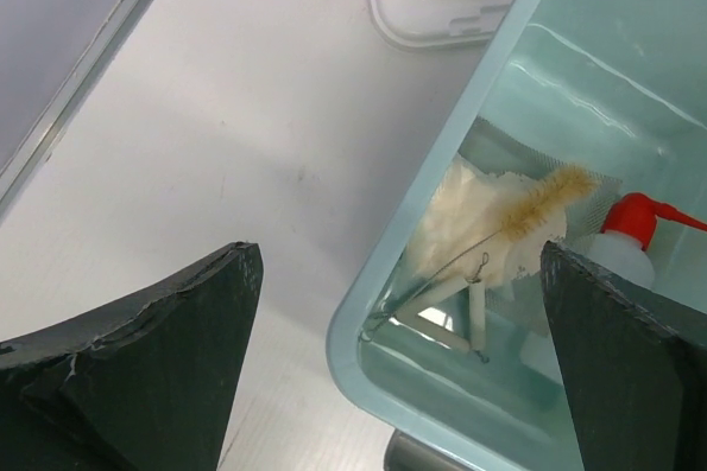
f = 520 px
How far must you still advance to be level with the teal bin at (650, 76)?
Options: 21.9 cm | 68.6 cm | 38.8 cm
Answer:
21.9 cm
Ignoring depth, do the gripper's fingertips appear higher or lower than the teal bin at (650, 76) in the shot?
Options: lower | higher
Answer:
lower
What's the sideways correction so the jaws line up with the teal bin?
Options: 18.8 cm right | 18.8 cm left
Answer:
18.8 cm right
